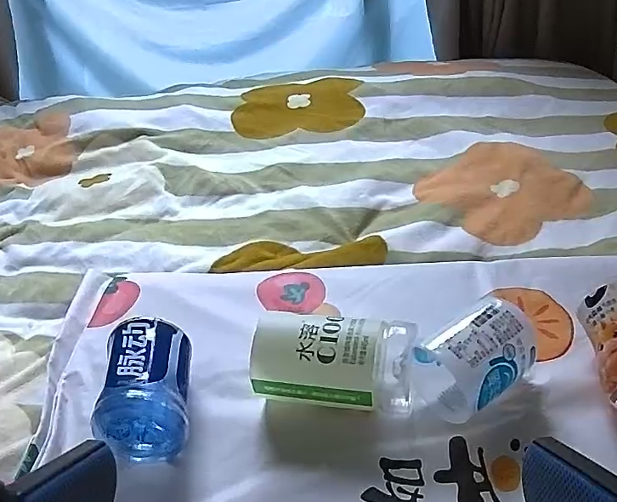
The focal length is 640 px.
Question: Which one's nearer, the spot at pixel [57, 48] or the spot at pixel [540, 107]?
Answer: The spot at pixel [540, 107] is nearer.

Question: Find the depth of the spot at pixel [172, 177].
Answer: Somewhere near 109.1 cm.

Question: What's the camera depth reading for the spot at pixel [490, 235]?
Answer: Approximately 89.0 cm.

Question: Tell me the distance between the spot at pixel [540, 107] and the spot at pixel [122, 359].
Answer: Estimated: 107.0 cm.

